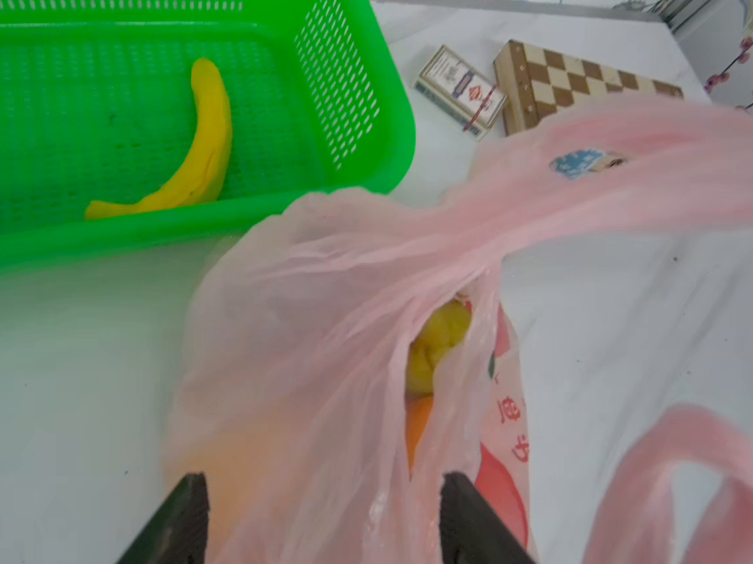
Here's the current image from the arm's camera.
Robot: what's my move to the yellow banana in my own frame, on all axes?
[A] right by 3.2 inches / up by 0.3 inches / forward by 10.5 inches
[B] left by 3.2 inches / up by 0.3 inches / forward by 10.5 inches
[B] left by 3.2 inches / up by 0.3 inches / forward by 10.5 inches
Along the approach axis only, how far from the fingertips to the small card box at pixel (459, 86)?
[A] 16.1 inches
[B] 10.5 inches
[A] 16.1 inches
In which direction and by how much should the end effector translate sideways to align with the green perforated basket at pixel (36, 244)?
[A] right by 5.3 inches
[B] left by 5.3 inches
[B] left by 5.3 inches
what in-plane offset gets the end effector aligned with the small card box in the wrist cam view
[A] left by 5.6 inches / down by 0.9 inches
[B] left by 5.6 inches / up by 0.9 inches
[C] right by 5.6 inches / down by 0.9 inches
[D] right by 5.6 inches / up by 0.9 inches
[D] right by 5.6 inches / up by 0.9 inches
How far ahead along the tool axis is the green perforated basket from the TCP?
[A] 5.2 inches
[B] 0.6 inches
[C] 1.2 inches
[D] 2.5 inches
[A] 5.2 inches
